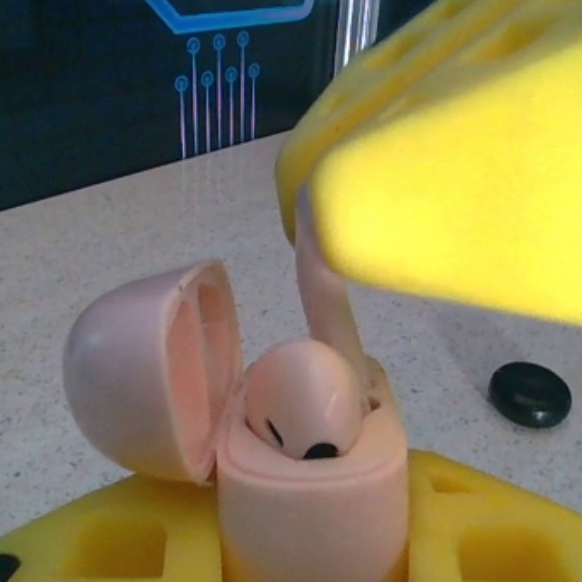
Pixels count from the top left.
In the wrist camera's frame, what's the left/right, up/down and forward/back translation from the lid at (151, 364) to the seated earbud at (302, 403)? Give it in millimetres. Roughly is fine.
14 millimetres right, 5 millimetres down and 4 millimetres forward
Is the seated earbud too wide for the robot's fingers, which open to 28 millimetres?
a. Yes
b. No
b
